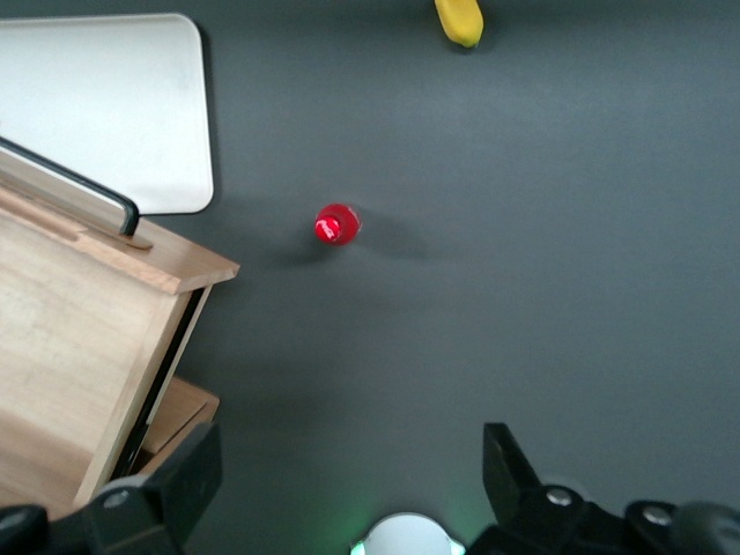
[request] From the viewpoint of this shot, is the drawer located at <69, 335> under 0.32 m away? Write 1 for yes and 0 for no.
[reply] 0
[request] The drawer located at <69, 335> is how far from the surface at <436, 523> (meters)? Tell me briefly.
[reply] approx 0.604 m
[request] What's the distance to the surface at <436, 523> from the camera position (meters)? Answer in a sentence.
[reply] I'd estimate 0.722 m.
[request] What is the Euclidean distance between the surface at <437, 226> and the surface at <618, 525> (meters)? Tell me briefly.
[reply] Approximately 0.574 m.
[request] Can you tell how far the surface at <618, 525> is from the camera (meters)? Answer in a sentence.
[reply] It's about 0.094 m away.
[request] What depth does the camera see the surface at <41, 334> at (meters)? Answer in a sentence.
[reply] That's 0.414 m.
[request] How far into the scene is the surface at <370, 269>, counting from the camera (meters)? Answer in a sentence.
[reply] It's about 0.665 m away.
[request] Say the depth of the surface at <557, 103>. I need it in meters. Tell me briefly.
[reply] 0.619 m.
